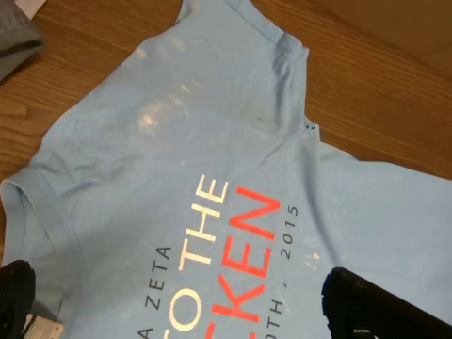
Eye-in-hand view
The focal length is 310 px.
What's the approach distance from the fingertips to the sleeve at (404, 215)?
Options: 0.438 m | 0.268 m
0.268 m

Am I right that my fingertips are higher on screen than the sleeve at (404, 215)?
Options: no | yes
no

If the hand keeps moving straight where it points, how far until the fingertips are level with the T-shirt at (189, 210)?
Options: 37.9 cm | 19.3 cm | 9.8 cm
19.3 cm

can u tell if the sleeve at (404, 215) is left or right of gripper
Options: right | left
right

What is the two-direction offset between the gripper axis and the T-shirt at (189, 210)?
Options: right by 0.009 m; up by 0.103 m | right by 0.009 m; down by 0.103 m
right by 0.009 m; down by 0.103 m

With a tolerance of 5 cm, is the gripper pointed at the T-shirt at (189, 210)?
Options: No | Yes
No

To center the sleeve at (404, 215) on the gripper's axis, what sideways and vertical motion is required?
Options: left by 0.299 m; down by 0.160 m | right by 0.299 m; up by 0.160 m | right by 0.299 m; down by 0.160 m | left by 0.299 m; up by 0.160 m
right by 0.299 m; down by 0.160 m

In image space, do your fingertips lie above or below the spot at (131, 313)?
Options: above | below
above

